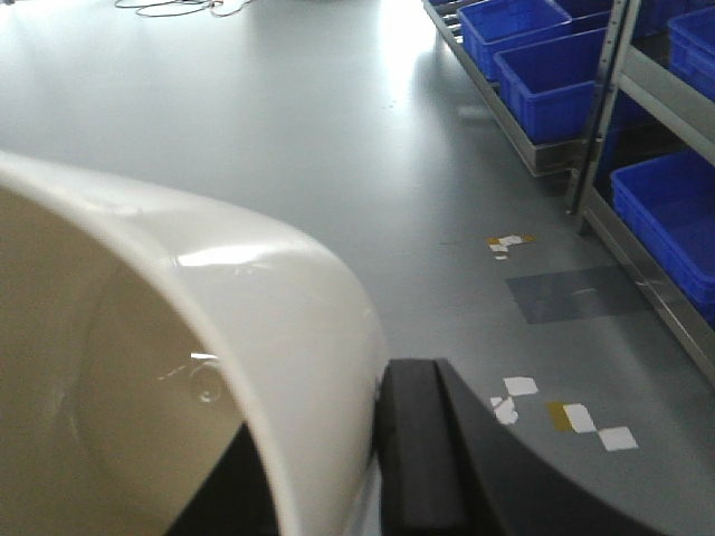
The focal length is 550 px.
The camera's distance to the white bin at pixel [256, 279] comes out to nine centimetres.
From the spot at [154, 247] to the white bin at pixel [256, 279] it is two centimetres.
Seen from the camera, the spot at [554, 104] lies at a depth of one hundred sixty-one centimetres.
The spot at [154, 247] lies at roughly eight centimetres from the camera.
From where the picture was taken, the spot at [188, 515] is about seven centimetres away.
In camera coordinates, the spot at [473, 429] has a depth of nine centimetres.
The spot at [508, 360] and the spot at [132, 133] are one hundred sixty-eight centimetres apart.
